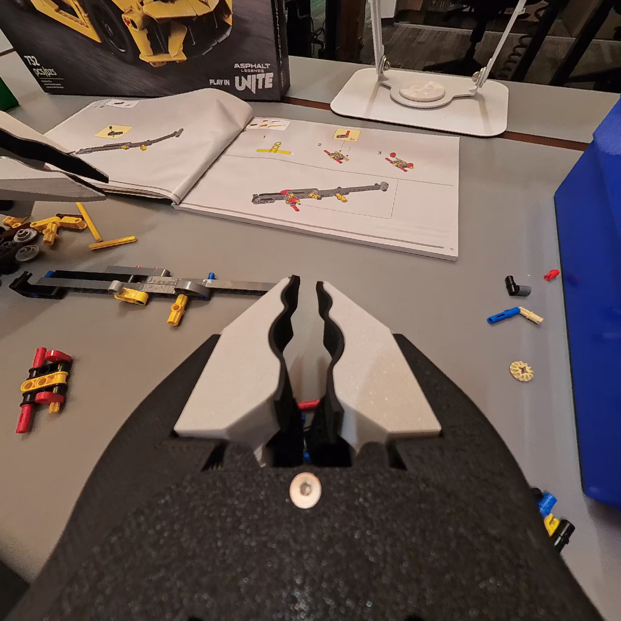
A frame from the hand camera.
Less than 34 cm from the camera: is that where the spot at (x=553, y=260) is? Answer yes or no.
yes
Is the spot at (x=437, y=440) nearer the camera than the spot at (x=501, y=304), or is it the reverse?
Weighing the spot at (x=437, y=440) against the spot at (x=501, y=304) for camera distance, the nearer is the spot at (x=437, y=440).
Depth estimate for the spot at (x=412, y=372), please. Report lengths in cm. No need to be exact.
In camera coordinates, the spot at (x=412, y=372) has a depth of 8 cm.
